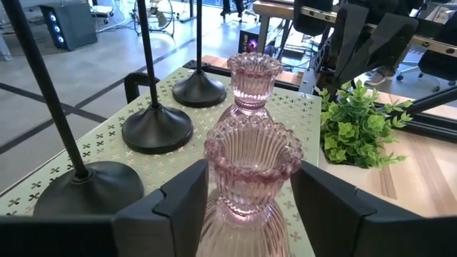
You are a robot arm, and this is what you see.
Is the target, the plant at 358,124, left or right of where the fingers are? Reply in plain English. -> Measured against the claw, the plant at 358,124 lies right.
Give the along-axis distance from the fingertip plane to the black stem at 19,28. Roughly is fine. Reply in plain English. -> The gripper's remaining advance to be level with the black stem at 19,28 is 17 millimetres.
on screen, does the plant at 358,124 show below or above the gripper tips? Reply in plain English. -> The plant at 358,124 appears above the gripper tips in the photo.
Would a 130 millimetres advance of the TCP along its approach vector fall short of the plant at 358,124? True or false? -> true
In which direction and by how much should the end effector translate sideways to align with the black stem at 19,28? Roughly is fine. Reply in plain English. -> The left/right gap between the gripper fingers and the black stem at 19,28 measures 106 millimetres left.
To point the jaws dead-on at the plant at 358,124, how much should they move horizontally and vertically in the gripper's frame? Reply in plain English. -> The sideways and vertical offset from the gripper's axis to the plant at 358,124 is 150 millimetres right and 35 millimetres down.
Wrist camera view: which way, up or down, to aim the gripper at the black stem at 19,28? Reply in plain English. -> Pointing the TCP at the black stem at 19,28 means moving it in the image up.
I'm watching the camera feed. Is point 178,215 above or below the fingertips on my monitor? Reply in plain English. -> In the photo, point 178,215 is below the fingertips.
